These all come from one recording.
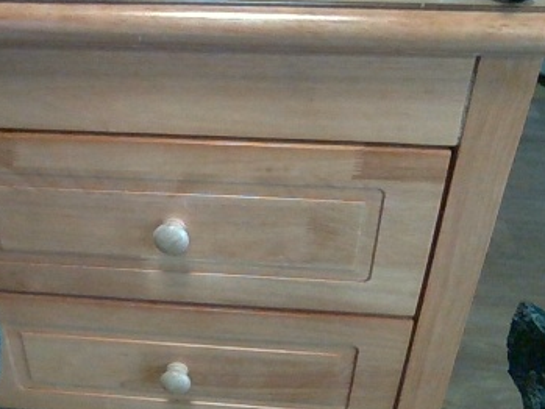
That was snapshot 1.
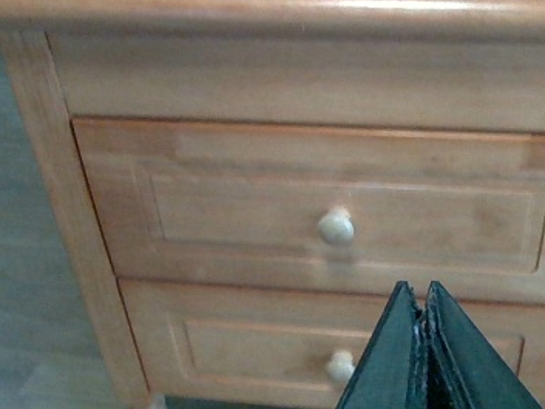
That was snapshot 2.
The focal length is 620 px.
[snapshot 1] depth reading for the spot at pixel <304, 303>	48.9 centimeters
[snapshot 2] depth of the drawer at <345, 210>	43.9 centimeters
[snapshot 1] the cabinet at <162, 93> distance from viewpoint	39.0 centimeters
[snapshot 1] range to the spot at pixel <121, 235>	45.4 centimeters
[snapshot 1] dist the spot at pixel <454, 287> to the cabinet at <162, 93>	25.8 centimeters
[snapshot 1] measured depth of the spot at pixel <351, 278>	47.5 centimeters
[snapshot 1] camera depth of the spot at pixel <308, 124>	40.4 centimeters
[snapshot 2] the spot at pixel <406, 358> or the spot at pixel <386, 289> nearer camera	The spot at pixel <406, 358>
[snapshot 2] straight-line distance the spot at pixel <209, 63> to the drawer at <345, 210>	13.9 centimeters
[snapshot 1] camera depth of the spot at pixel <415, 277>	47.4 centimeters
